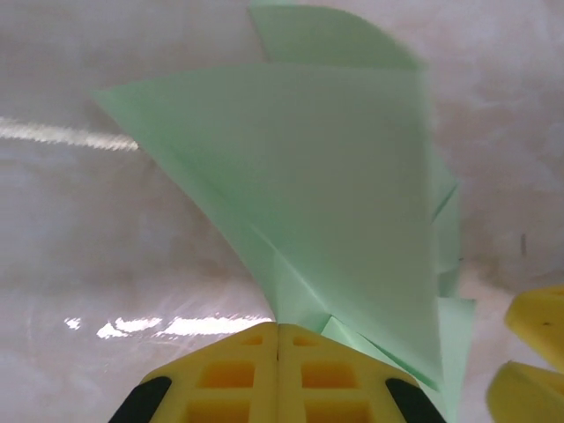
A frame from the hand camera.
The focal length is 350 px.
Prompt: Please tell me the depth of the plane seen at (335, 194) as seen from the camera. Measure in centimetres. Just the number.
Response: 12.4

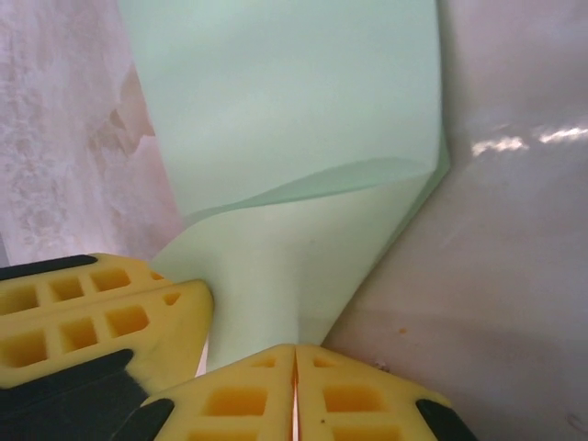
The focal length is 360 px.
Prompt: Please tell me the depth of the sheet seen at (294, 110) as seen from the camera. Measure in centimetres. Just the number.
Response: 8.0

